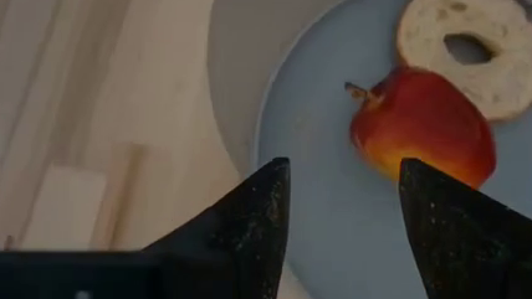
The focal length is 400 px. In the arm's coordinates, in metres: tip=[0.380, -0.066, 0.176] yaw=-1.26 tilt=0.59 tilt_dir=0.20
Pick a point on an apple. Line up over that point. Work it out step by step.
Apple: pixel (423, 125)
Spot straight below the gripper: (313, 197)
Error right in the picture ≈ 0.056 m
Error up in the picture ≈ 0.038 m
Picture right, in the arm's axes = (cos(yaw), sin(yaw)) = (cos(-1.26), sin(-1.26)) = (0.306, -0.952)
Picture up, in the arm's axes = (-sin(yaw), cos(yaw)) = (0.952, 0.306)
Move = error right · picture right + error up · picture up = 0.056 · (0.306, -0.952) + 0.038 · (0.952, 0.306) = (0.053, -0.042) m
Target = tip + move = (0.380, -0.066) + (0.053, -0.042) = (0.433, -0.108) m
Distance to move = √(0.053² + (-0.042)²) = 0.068 m
Already lined up (within 0.02 m)? 0.068 ≥ 0.02, so no
